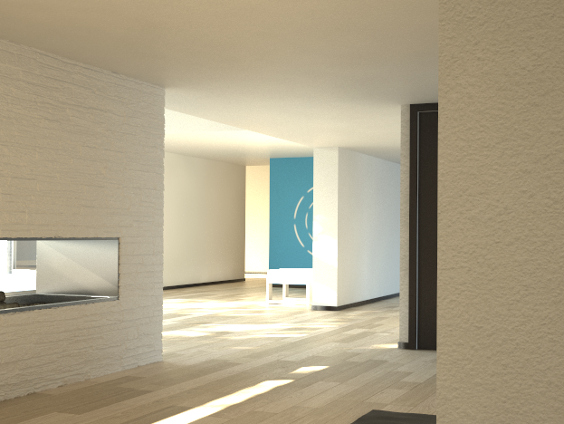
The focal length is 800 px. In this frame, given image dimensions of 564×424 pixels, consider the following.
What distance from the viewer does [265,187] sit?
18.1 m

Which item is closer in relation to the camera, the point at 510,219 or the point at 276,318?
the point at 510,219

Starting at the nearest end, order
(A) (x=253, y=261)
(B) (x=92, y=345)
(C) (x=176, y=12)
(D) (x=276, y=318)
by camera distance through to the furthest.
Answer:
(C) (x=176, y=12) < (B) (x=92, y=345) < (D) (x=276, y=318) < (A) (x=253, y=261)

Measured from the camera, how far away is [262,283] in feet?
48.6

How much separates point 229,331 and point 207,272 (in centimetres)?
664

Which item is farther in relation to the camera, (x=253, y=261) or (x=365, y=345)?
(x=253, y=261)

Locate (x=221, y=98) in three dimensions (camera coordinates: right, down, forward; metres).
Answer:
(-0.46, -0.87, 6.24)

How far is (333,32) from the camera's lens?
4.14 meters

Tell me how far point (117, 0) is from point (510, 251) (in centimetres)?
283

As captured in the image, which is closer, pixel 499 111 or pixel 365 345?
pixel 499 111

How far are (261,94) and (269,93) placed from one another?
2.9 inches

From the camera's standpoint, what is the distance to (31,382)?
4.62 m

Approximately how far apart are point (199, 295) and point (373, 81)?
22.6 ft

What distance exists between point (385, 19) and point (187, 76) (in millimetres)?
1898

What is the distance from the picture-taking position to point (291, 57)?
475cm

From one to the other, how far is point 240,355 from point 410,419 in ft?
7.73

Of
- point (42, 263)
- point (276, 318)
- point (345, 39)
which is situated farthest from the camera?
point (276, 318)

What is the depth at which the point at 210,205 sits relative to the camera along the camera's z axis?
14.2 meters

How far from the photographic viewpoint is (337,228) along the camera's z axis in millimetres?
9514

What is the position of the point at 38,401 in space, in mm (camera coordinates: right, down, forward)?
(-1308, 1023, 4409)

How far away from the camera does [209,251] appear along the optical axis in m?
14.2

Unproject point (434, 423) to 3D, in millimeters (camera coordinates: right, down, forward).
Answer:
(731, 1011, 3784)

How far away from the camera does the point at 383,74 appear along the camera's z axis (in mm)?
5203
